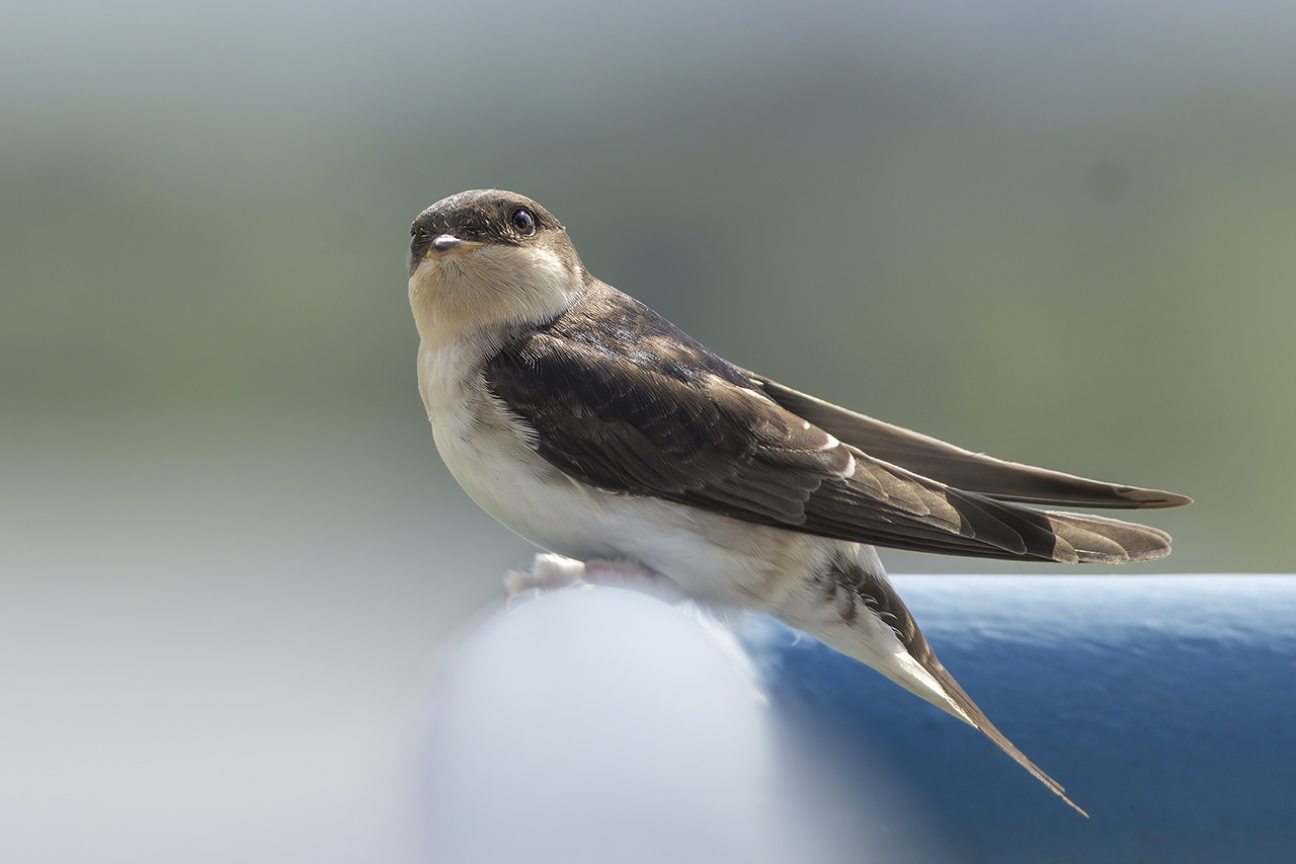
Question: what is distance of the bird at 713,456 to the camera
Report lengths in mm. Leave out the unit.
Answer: 238

